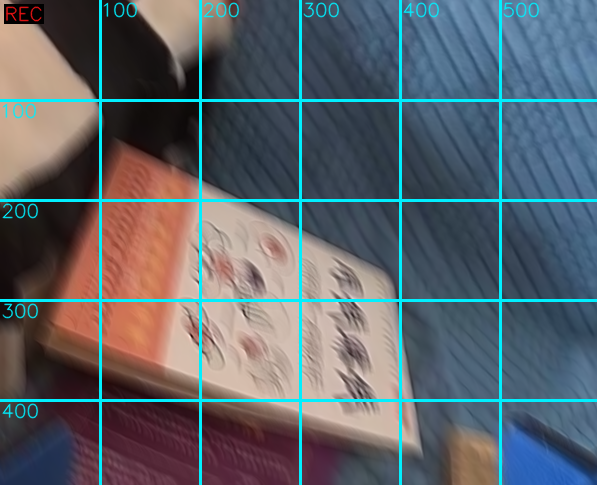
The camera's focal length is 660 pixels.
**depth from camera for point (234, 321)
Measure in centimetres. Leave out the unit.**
35.5

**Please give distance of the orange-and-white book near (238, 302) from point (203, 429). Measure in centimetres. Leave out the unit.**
7.3

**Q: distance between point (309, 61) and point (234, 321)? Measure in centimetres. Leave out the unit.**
18.9

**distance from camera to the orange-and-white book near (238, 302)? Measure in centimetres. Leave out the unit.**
36.6

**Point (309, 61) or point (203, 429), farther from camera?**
point (309, 61)

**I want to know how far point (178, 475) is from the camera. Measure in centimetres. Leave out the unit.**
30.9

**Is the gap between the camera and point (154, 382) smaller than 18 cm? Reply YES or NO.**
NO.

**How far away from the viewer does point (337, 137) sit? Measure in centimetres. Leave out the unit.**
46.3

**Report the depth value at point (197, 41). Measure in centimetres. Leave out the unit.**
42.9

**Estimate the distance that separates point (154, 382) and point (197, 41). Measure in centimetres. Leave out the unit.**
23.2

